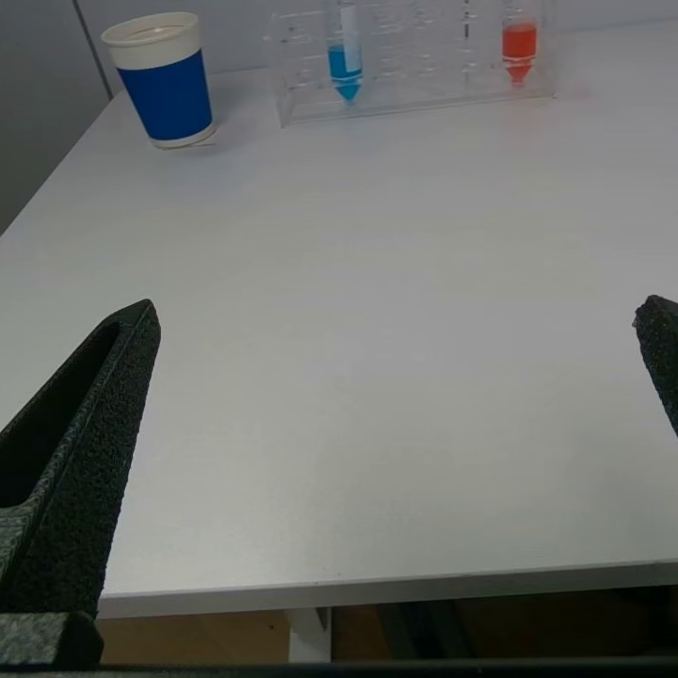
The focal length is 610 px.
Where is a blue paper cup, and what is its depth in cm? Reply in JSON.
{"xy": [152, 43], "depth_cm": 46.9}
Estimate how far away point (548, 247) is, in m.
0.356
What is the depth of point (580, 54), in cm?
58.2
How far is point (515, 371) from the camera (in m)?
0.288
